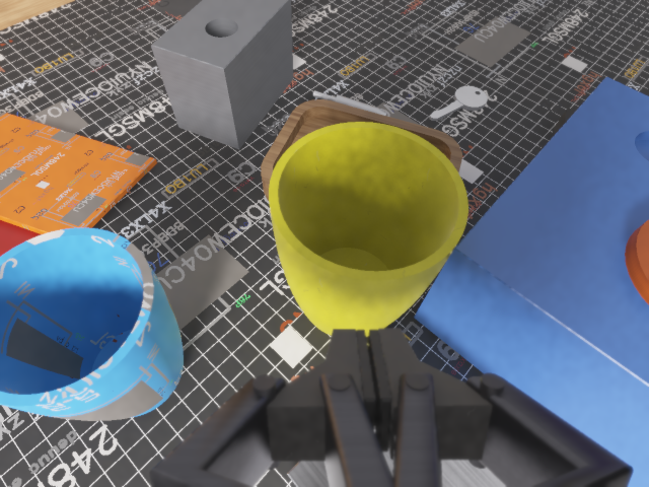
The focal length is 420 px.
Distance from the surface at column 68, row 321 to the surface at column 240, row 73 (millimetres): 158
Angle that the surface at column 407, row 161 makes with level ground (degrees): 89
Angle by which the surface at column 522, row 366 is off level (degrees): 90
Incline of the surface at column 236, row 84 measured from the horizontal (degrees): 90
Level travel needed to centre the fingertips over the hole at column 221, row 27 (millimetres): 213
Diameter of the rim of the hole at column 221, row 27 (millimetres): 19
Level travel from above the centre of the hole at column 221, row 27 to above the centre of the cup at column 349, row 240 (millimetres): 158
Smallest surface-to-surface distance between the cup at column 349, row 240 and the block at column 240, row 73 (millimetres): 88
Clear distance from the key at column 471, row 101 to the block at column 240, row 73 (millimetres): 106
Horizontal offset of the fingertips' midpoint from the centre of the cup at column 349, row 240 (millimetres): 62
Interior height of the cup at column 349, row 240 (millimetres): 80
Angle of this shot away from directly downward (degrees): 32
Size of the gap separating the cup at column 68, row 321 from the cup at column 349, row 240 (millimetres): 44
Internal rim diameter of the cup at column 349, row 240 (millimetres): 65
